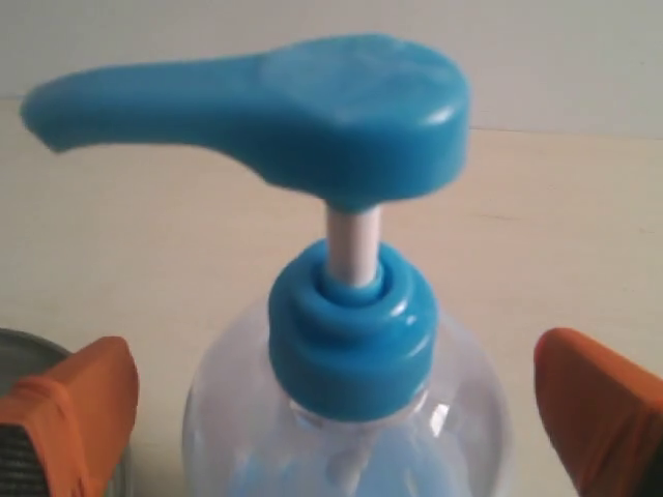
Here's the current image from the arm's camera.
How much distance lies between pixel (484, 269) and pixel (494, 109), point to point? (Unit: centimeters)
Approx. 19.4 centimeters.
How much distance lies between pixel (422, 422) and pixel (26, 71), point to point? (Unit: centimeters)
Approx. 55.6 centimeters.
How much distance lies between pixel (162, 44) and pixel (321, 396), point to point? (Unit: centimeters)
Approx. 46.4 centimeters.
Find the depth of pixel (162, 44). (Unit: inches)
Approx. 19.0 inches.
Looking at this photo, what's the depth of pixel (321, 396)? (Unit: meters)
Approx. 0.095 meters.
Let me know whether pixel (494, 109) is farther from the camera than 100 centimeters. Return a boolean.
False
